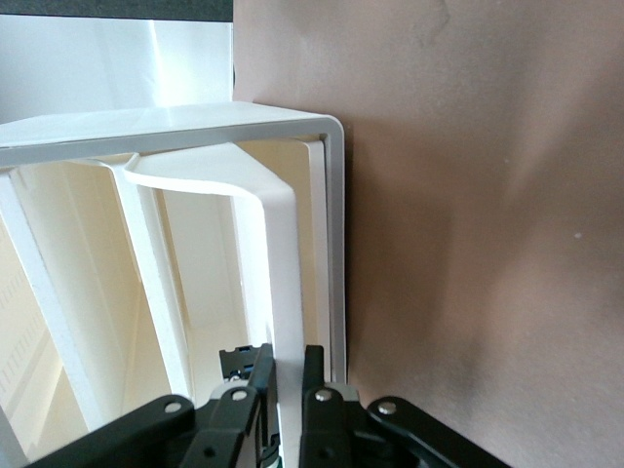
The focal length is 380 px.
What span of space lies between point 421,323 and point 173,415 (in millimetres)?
166

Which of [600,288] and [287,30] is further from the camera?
[287,30]

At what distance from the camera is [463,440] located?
0.10 meters

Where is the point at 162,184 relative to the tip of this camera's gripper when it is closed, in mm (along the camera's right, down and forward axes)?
(-59, -87, 8)

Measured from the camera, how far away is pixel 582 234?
0.434 feet

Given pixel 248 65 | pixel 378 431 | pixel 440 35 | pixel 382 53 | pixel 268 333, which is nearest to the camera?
pixel 378 431

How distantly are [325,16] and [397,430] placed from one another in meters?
0.30

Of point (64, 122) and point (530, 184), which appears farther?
point (64, 122)

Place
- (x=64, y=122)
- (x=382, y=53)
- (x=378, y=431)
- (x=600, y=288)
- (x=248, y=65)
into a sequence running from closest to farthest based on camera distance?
(x=378, y=431)
(x=600, y=288)
(x=382, y=53)
(x=64, y=122)
(x=248, y=65)

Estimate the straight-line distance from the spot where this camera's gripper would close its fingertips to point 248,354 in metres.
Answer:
0.06

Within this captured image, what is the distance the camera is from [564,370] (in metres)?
0.15

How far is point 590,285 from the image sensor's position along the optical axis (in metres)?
0.13

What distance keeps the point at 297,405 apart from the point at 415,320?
0.12m

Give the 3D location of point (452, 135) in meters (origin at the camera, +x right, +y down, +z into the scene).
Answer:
(0.068, -0.051, 0.185)

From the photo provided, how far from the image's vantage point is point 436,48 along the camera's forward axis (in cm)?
18.8

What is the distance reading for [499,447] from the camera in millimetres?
186

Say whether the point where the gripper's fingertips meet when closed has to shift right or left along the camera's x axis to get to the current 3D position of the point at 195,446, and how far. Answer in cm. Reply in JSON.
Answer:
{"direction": "left", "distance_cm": 1.9}

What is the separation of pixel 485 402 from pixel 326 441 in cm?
13.4

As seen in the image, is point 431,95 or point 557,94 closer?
point 557,94

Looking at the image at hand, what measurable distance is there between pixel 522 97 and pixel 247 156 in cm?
13.3

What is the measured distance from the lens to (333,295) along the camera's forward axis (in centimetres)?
32.9

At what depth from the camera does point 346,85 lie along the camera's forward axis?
28.4 cm

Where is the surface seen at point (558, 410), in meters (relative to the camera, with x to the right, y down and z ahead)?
(0.099, 0.070, 0.152)

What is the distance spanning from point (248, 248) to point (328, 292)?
6.99 inches

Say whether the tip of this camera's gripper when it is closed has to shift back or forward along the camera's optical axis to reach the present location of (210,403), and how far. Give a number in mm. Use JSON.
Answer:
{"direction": "back", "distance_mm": 41}

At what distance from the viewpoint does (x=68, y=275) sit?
0.28m

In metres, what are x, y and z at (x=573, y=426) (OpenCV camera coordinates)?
(0.101, 0.074, 0.146)
